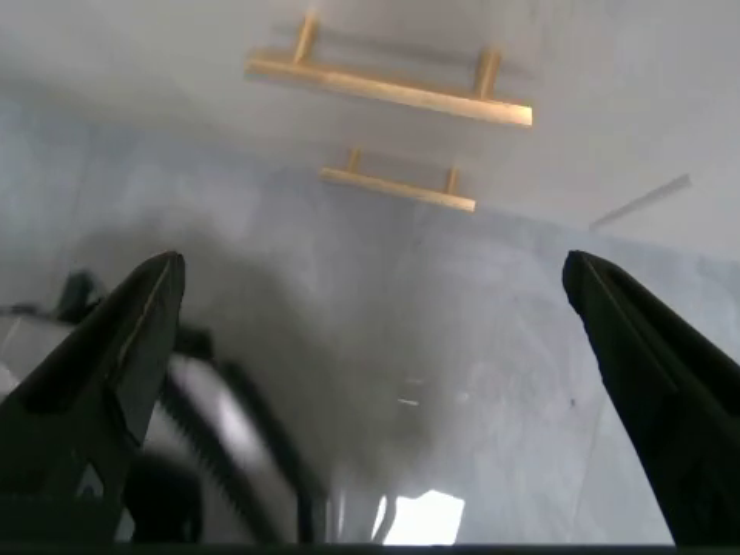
[INFO] more distant of point (346, 36) / point (470, 322): point (470, 322)
[INFO] point (162, 343) z distance from camera: 107 mm
[INFO] range to point (457, 389): 654 mm
[INFO] farthest of point (623, 67) and point (660, 211): point (660, 211)
[INFO] point (543, 313) camera depth: 644 mm
